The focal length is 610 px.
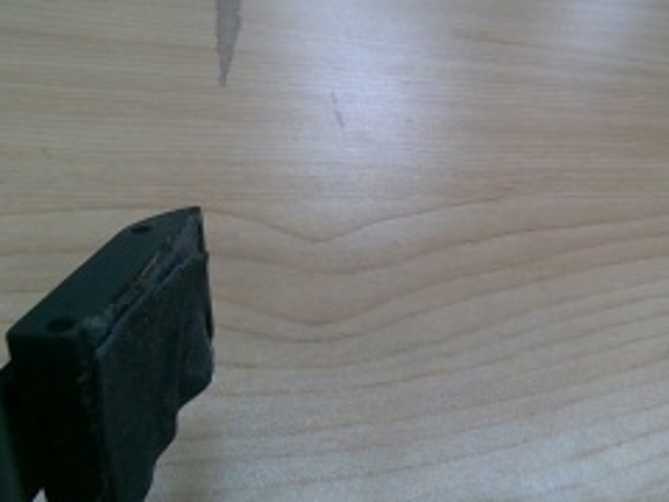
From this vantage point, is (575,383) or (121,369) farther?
(575,383)

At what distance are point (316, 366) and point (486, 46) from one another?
160mm

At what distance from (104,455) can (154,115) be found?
12.8cm

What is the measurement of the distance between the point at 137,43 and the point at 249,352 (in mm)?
119

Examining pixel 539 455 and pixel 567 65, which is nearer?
pixel 539 455

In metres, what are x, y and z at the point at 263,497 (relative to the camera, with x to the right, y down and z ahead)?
(-0.013, 0.045, 0.113)

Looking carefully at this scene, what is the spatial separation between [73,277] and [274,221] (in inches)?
3.32

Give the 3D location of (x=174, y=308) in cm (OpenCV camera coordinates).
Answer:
(-2.1, 0.8, 8.3)

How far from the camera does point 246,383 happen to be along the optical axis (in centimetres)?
12.7

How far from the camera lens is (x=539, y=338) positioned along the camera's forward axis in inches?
5.67

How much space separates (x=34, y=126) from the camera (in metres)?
0.167

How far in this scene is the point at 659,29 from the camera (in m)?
0.270

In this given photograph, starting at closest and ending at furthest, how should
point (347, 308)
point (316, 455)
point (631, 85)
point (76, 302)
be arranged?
point (76, 302)
point (316, 455)
point (347, 308)
point (631, 85)

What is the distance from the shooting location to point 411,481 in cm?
11.8

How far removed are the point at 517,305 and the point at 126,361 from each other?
0.105m

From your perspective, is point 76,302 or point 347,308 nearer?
point 76,302

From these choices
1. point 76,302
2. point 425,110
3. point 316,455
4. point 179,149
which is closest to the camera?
point 76,302

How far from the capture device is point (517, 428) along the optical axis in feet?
0.420

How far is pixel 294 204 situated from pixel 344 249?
0.063ft

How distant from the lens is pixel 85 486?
6.9 centimetres

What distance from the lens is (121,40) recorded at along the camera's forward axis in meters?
0.198

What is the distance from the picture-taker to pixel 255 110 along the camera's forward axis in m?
0.185

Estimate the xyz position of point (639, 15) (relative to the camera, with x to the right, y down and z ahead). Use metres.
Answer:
(0.147, -0.114, 0.276)
